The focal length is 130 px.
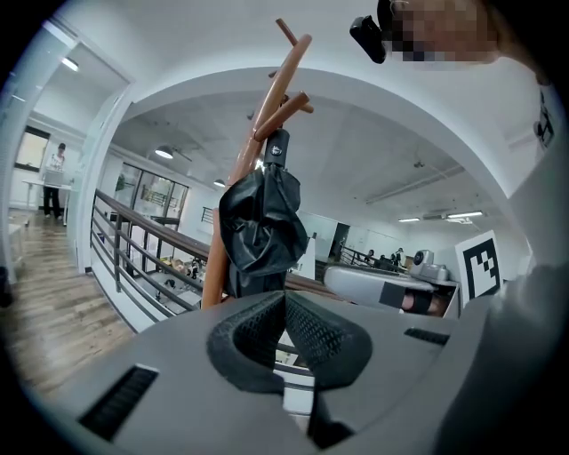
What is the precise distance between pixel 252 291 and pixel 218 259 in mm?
67

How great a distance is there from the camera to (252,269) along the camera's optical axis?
151 millimetres

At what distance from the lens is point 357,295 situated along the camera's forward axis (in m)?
0.097

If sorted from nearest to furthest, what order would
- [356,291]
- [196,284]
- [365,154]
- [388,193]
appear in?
[356,291], [196,284], [365,154], [388,193]

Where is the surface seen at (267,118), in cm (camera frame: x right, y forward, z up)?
(-2.7, 17.7, 16.8)

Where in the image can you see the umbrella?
(262, 232)

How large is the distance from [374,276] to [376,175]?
177.81 inches

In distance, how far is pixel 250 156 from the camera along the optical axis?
0.175 metres

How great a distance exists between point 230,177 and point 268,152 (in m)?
0.064

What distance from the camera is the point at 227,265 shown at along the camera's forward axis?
18.2 centimetres

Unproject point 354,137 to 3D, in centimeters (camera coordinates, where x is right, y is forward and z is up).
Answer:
(155.5, 247.5, 197.4)

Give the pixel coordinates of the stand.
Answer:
(268, 116)

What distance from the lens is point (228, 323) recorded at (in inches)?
2.42

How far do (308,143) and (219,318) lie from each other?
3.822 metres

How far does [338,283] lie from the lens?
105 mm

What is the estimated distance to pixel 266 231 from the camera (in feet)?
0.513

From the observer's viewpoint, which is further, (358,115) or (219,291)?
(358,115)

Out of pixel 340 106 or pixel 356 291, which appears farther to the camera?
pixel 340 106

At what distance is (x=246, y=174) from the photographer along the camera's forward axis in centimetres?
17.3

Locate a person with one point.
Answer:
(56, 164)
